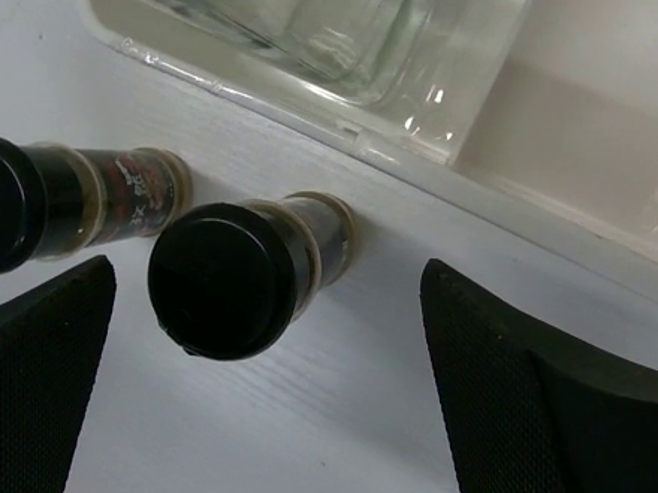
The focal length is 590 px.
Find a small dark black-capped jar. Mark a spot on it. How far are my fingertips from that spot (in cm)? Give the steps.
Where the fingertips would meet: at (265, 271), depth ≈ 14.9 cm
Small dark black-capped jar: at (237, 271), depth ≈ 14.6 cm
Forward = object depth - fingertip depth = 14.6 - 14.9 = -0.3 cm
Right of the fingertips ≈ -0.7 cm
Down from the fingertips ≈ 0.0 cm
Distance = √(forward² + right² + down²) = √((-0.3)² + (-0.7)² + 0.0²) = 0.8 cm
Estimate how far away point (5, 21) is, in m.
0.287
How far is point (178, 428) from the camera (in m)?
0.271
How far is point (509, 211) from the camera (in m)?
0.140
